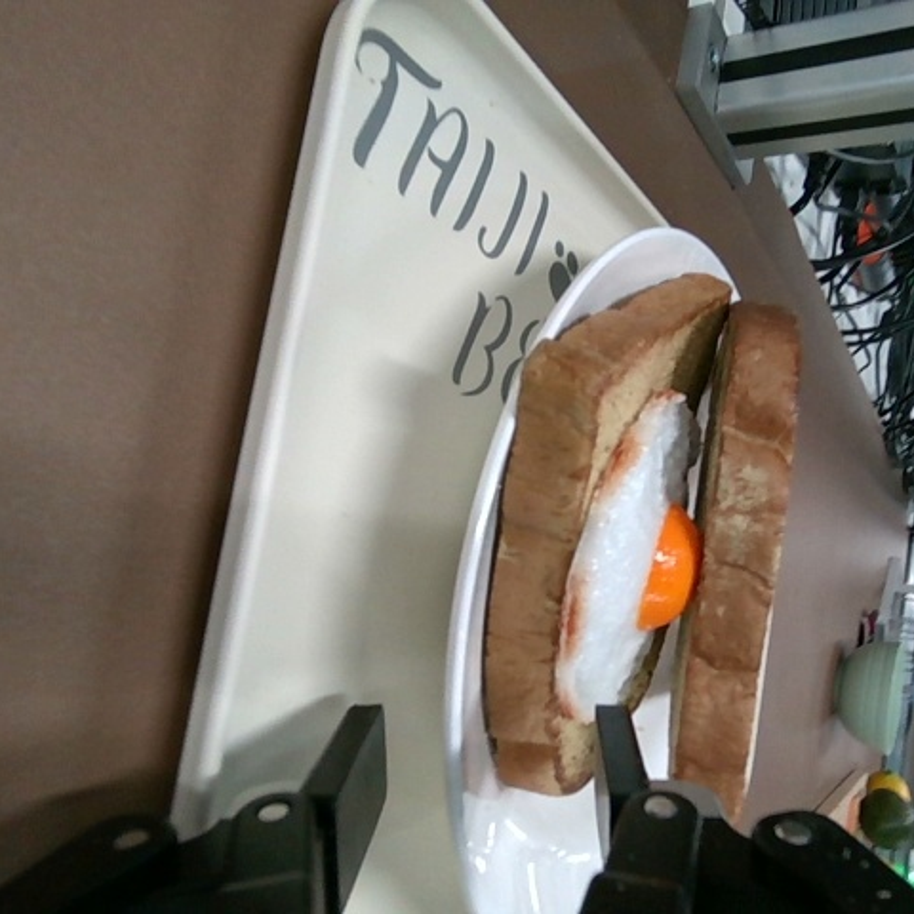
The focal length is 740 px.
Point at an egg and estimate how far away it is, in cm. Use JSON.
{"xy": [640, 490], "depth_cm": 17.2}
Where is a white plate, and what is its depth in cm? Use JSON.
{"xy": [526, 846], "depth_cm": 20.4}
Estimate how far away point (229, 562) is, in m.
0.136
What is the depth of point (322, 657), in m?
0.158
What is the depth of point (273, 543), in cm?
14.5
